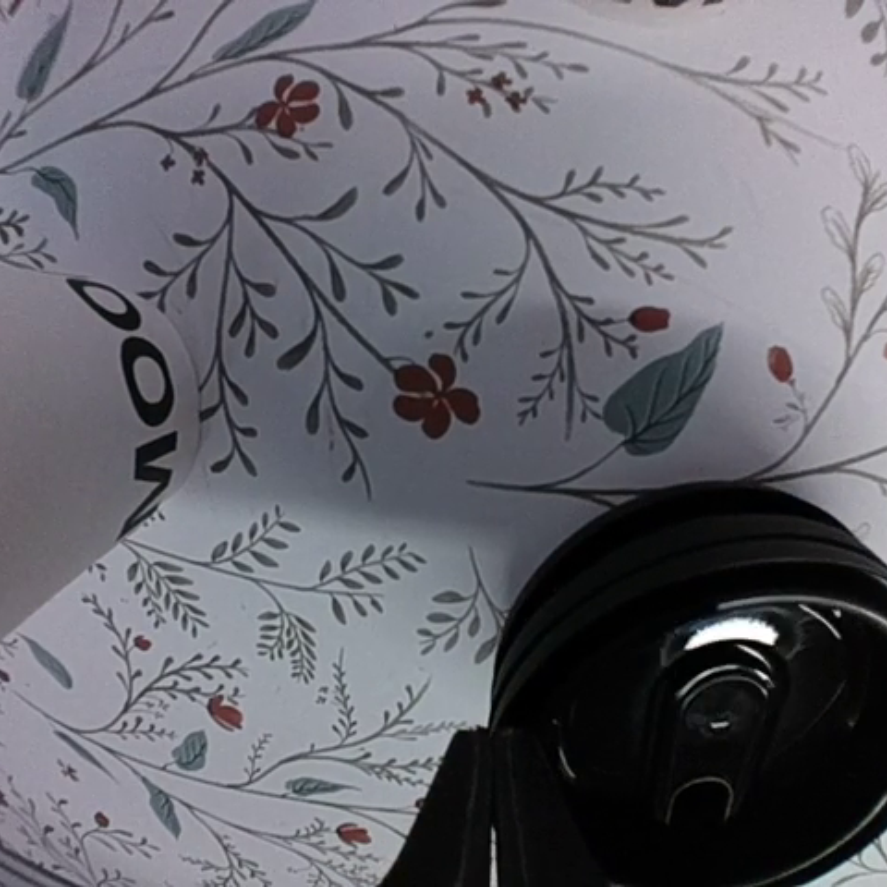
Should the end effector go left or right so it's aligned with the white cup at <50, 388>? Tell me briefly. Confirmed: left.
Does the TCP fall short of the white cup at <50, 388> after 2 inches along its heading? Nope.
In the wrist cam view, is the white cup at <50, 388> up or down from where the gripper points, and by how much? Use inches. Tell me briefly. 2.2 inches up.
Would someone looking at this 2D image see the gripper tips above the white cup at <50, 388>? Nope.
